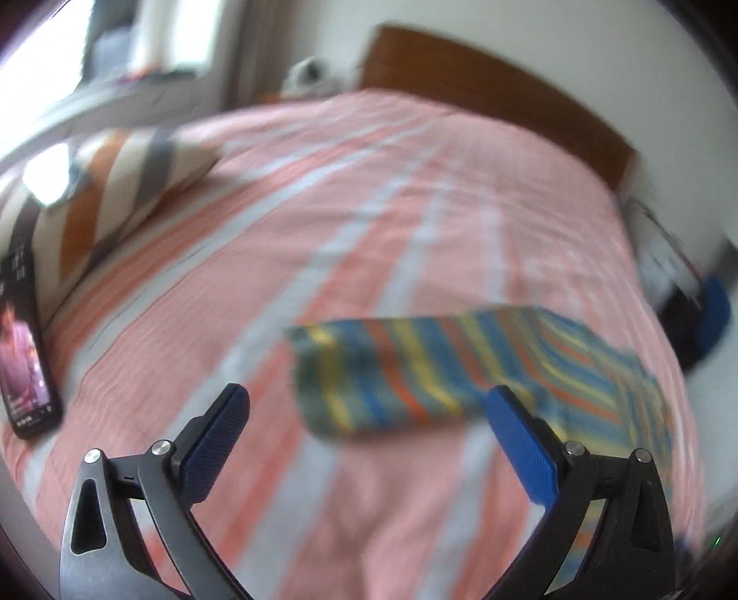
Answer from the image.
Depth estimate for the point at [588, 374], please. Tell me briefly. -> It's about 273 mm away.
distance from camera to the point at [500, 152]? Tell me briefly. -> Approximately 1031 mm.
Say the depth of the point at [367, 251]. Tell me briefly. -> The depth is 306 mm.
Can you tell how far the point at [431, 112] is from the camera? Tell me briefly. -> Roughly 1202 mm.
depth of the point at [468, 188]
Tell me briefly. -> Depth: 574 mm.
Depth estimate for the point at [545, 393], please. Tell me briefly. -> Approximately 232 mm.
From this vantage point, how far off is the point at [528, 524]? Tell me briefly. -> The point at [528, 524] sits about 143 mm away.
